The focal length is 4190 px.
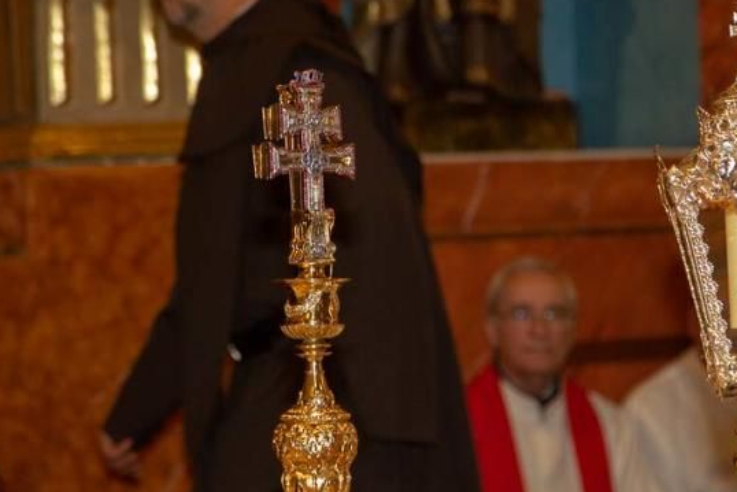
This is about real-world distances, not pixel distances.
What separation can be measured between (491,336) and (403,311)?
113 inches

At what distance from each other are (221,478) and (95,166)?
9.74 ft

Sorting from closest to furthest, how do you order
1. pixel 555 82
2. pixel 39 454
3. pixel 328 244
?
1. pixel 328 244
2. pixel 39 454
3. pixel 555 82

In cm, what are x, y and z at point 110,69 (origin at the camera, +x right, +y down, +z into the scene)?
(-70, -48, 1142)

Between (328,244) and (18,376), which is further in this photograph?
(18,376)

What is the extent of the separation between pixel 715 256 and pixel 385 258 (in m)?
3.08

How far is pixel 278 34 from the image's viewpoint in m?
8.49

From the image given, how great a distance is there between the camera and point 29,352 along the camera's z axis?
11.0 meters

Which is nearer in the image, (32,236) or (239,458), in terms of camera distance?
(239,458)

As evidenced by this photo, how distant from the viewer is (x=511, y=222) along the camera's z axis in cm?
1221

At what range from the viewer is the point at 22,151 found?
37.1 feet

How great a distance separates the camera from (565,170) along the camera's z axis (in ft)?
40.6

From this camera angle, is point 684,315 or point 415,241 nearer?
point 415,241

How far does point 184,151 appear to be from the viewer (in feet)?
28.1

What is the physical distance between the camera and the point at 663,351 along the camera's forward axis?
1229 centimetres

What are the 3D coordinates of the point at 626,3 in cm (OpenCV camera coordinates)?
(87, -82, 1415)

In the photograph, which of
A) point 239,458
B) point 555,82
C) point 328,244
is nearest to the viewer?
point 328,244

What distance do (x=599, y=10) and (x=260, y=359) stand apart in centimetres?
641

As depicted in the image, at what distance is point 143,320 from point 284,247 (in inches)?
109

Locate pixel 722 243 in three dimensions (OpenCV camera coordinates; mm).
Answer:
(420, -3, 4959)

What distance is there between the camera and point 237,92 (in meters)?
8.33

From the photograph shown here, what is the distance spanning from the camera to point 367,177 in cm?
816

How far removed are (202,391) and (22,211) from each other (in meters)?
2.97
